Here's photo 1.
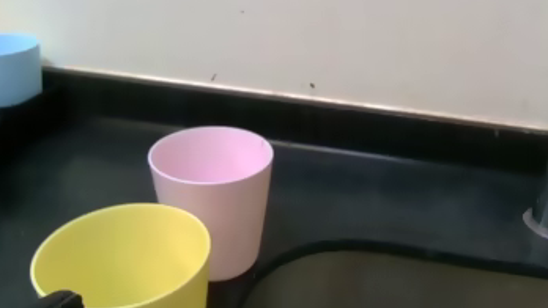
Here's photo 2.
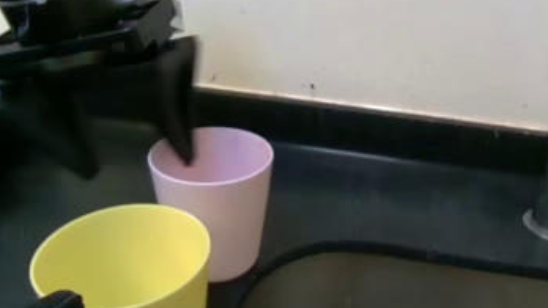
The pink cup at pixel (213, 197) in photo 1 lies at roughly 0.286 m from the camera.
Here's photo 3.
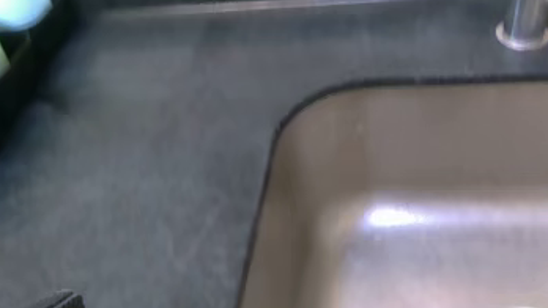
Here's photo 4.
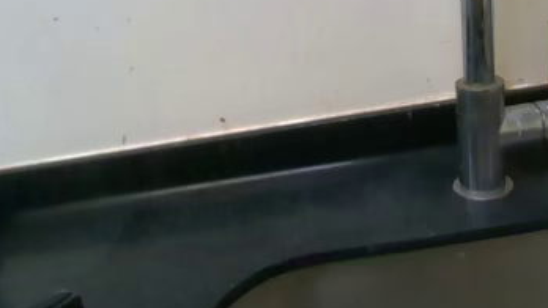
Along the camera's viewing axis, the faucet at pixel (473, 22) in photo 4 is 0.332 m out.
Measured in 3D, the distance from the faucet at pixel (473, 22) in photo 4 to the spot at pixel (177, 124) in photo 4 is 0.270 m.
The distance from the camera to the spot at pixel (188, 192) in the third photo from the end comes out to 0.285 m.
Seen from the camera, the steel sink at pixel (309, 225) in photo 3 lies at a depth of 0.436 m.
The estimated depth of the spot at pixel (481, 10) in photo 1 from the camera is 0.398 m.
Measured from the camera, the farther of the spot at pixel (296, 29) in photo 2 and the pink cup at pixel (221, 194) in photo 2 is the spot at pixel (296, 29) in photo 2.
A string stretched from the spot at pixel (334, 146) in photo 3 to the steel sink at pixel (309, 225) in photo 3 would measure 0.071 m.
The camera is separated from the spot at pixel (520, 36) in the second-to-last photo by 0.408 m.
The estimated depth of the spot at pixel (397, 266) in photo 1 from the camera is 0.345 m.
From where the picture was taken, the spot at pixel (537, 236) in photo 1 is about 0.350 m away.
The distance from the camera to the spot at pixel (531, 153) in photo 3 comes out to 0.424 m.
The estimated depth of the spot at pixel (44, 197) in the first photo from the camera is 0.407 m.
